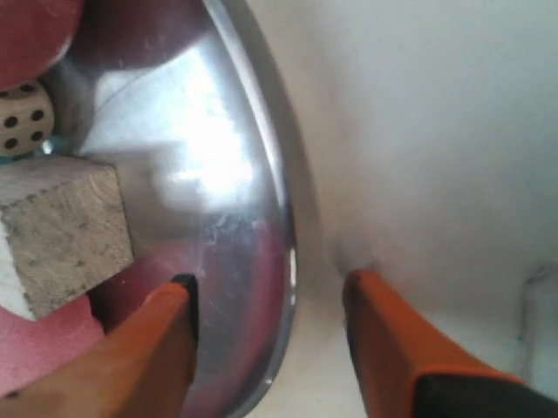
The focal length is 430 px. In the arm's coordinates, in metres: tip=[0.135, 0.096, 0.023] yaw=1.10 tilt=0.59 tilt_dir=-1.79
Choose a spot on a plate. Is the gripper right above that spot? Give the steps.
Plate: at (192, 165)
Spot straight below the gripper: (291, 288)
Offset right in the image ≈ -0.051 m
Offset up in the image ≈ 0.020 m
Image right, in the arm's axes = (cos(yaw), sin(yaw)) = (cos(1.10), sin(1.10)) = (0.454, 0.891)
Image up, in the arm's axes = (-sin(yaw), cos(yaw)) = (-0.891, 0.454)
Move = offset right * image right + offset up * image up = -0.051 * (0.454, 0.891) + 0.020 * (-0.891, 0.454) = (-0.041, -0.036) m
New position = tip + move = (0.135, 0.096) + (-0.041, -0.036) = (0.094, 0.060) m
Distance to move = sqrt((-0.041)^2 + (-0.036)^2) = 0.055 m
Lined up (within 0.02 m)? 0.055 >= 0.02, so no
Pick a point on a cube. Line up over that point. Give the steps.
Cube: at (57, 226)
Spot straight below the gripper: (291, 288)
Offset right in the image ≈ -0.091 m
Offset up in the image ≈ -0.005 m (as if seen from straight overhead; perspective puts the point's pixel above the landing spot)
Image right, in the arm's axes = (cos(yaw), sin(yaw)) = (cos(1.10), sin(1.10)) = (0.454, 0.891)
Image up, in the arm's axes = (-sin(yaw), cos(yaw)) = (-0.891, 0.454)
Move = offset right * image right + offset up * image up = -0.091 * (0.454, 0.891) + (-0.005) * (-0.891, 0.454) = (-0.037, -0.083) m
New position = tip + move = (0.135, 0.096) + (-0.037, -0.083) = (0.098, 0.013) m
Distance to move = sqrt((-0.037)^2 + (-0.083)^2) = 0.091 m
Lined up to begin with (within 0.02 m)? 0.091 >= 0.02, so no
